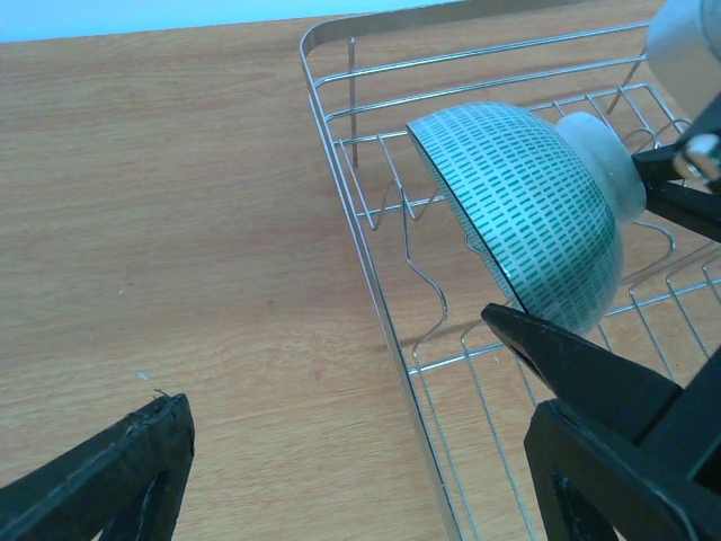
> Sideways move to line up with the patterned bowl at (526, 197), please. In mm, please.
Looks like 50 millimetres right.
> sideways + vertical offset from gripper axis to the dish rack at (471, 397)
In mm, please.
Go 70 millimetres right and 126 millimetres down.
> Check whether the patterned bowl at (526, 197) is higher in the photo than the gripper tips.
Yes.
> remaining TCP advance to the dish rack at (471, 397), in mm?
Roughly 147 millimetres.
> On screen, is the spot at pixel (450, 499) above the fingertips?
No.
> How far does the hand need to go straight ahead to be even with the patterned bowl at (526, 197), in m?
0.059 metres along the approach axis.
